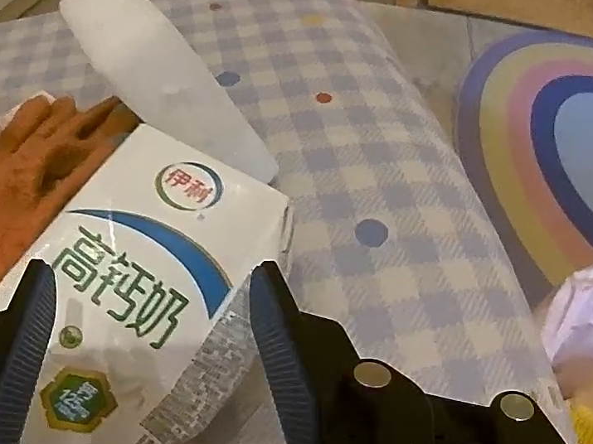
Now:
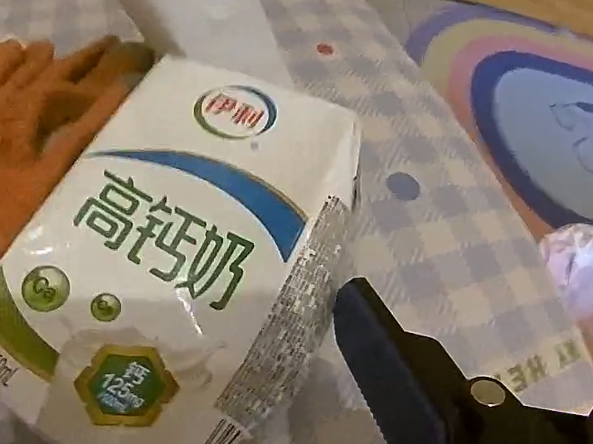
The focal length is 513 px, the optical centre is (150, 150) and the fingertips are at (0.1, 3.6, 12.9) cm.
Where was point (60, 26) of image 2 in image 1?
[89, 80]
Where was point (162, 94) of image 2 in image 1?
[132, 164]
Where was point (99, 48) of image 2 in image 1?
[108, 106]
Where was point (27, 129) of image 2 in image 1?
[34, 180]
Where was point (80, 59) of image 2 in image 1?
[91, 116]
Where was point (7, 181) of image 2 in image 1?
[11, 224]
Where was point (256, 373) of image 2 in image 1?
[178, 402]
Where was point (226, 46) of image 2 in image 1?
[187, 117]
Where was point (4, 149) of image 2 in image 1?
[14, 196]
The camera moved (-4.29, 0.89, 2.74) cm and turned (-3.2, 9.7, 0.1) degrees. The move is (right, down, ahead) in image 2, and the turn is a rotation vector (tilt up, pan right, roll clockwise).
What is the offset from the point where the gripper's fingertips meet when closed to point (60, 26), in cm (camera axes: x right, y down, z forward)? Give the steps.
Same point in image 1: (89, 80)
Lens distortion: small
With the camera's turn undone = (89, 80) rotated by (3.2, -9.7, -0.1) degrees = (-3, 48)
Parallax in x = -3 - 60 = -63 px
Pixels from centre = -3 - 150 = -153 px
Depth = (focal length * move right - pixels from centre * move ahead) / parallax = (513 * (-4.29) - (-153) * 2.74) / (-63) = (-2200.77 - (-419.22)) / (-63) = -1781.55 / (-63) = 28.3 cm
Right of the camera ≈ -5.2 cm
Down from the camera ≈ -7.1 cm
From the fingertips = (right, down, depth) - fingertips = (-5.2, -7.1, 28.3) - (0.1, 3.6, 12.9) = (-5.3, -10.7, 15.4) cm
If I closed now, would that point be between the fingertips? no
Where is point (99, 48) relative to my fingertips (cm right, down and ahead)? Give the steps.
Same point in image 1: (108, 106)
Lens distortion: small
With the camera's turn undone = (108, 106) rotated by (3.2, -9.7, -0.1) degrees = (18, 75)
Parallax in x = 18 - 99 = -81 px
Pixels from centre = 18 - 150 = -132 px
Depth = (focal length * move right - pixels from centre * move ahead) / parallax = (513 * (-4.29) - (-132) * 2.74) / (-81) = (-2200.77 - (-361.68)) / (-81) = -1839.09 / (-81) = 22.7 cm
Right of the camera = (x - centre x) * depth / focal length = (99 - 150) * 22.7 / 513 = -2.3 cm
Down from the camera = (y - centre y) * depth / focal length = (48 - 150) * 22.7 / 513 = -4.5 cm
From the fingertips = (right, down, depth) - fingertips = (-2.3, -4.5, 22.7) - (0.1, 3.6, 12.9) = (-2.4, -8.1, 9.8) cm
If I closed now, would that point be between the fingertips? no
